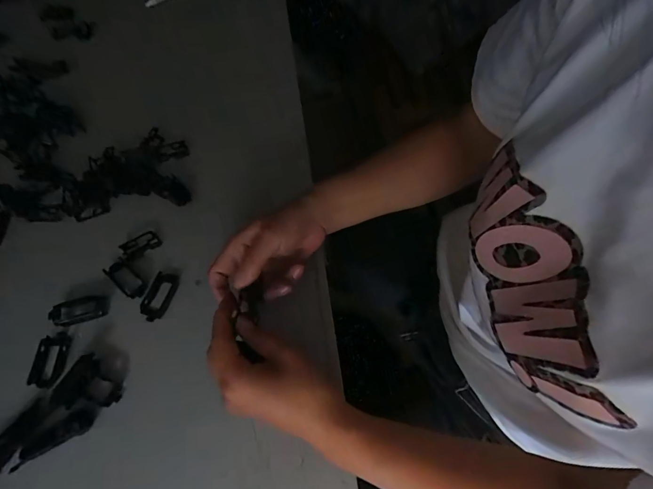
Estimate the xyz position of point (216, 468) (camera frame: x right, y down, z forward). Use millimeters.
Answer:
(-92, 187, 311)

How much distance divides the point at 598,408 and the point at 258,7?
34.4cm

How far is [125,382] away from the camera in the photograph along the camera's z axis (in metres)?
0.344

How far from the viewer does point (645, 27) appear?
18.5 cm

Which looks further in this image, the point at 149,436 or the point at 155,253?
the point at 155,253

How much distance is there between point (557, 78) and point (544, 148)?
43 mm

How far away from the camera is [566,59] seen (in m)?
0.220

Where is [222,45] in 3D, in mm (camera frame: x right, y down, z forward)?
(-97, -186, 349)

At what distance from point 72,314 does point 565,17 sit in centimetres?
47.1

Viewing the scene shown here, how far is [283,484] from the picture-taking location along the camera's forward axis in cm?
31.0

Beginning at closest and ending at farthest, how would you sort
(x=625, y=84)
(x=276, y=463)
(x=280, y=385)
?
(x=625, y=84), (x=280, y=385), (x=276, y=463)

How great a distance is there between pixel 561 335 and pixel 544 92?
15.0cm

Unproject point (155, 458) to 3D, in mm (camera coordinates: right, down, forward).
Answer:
(-143, 179, 311)

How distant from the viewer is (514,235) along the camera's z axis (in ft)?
0.836

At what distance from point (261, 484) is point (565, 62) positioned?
375 millimetres

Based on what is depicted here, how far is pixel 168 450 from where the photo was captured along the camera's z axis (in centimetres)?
31.5

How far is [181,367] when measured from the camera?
350 mm

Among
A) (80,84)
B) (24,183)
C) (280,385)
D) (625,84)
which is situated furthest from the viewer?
(80,84)

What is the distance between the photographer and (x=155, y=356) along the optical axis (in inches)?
13.99

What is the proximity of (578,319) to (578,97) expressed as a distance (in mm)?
129

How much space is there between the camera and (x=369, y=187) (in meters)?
0.366

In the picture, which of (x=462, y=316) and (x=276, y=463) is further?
(x=462, y=316)
